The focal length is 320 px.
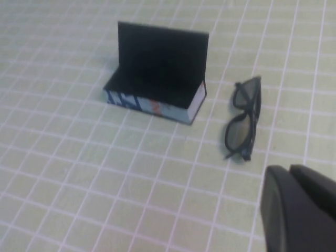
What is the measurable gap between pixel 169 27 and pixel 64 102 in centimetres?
26.3

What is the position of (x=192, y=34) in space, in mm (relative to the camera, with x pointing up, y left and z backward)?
(146, -38, -473)

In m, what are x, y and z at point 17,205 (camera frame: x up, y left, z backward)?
(-0.111, 0.230, -0.494)

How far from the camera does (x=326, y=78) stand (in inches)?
19.83

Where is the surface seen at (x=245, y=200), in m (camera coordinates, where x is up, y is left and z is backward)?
(-0.090, -0.104, -0.421)

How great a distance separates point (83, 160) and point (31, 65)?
0.310 m

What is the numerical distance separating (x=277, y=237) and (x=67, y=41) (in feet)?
2.340

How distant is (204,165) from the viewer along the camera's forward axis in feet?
1.520

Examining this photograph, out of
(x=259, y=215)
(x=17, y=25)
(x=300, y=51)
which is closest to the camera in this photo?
(x=259, y=215)

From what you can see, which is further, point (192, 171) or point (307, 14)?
point (307, 14)

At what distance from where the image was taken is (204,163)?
0.465 metres

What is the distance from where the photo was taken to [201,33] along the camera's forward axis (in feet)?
1.540

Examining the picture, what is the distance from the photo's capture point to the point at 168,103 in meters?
0.498

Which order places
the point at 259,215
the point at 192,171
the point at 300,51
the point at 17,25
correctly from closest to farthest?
the point at 259,215 → the point at 192,171 → the point at 300,51 → the point at 17,25

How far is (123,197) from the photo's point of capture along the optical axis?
461 millimetres

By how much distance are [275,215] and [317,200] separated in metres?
0.015

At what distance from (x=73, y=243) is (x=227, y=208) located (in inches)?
8.39

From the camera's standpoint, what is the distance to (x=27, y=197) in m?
0.498

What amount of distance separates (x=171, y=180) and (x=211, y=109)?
138 millimetres

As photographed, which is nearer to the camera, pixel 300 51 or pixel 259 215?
pixel 259 215

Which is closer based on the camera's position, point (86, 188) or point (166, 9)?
point (86, 188)

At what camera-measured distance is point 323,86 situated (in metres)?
0.496

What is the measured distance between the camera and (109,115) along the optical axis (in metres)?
0.560
